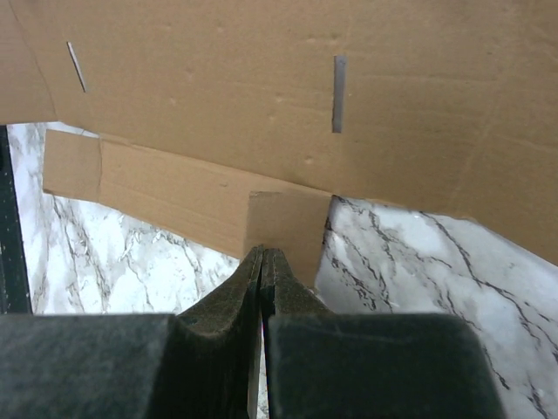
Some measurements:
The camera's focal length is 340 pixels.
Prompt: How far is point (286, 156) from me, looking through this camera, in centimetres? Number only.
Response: 16.1

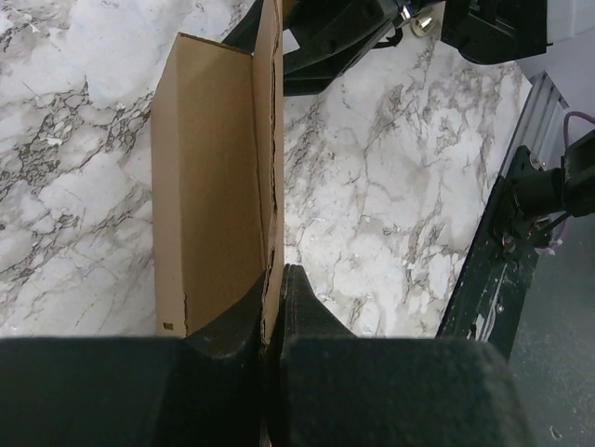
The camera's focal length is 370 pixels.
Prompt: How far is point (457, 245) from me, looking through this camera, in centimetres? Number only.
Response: 46.8

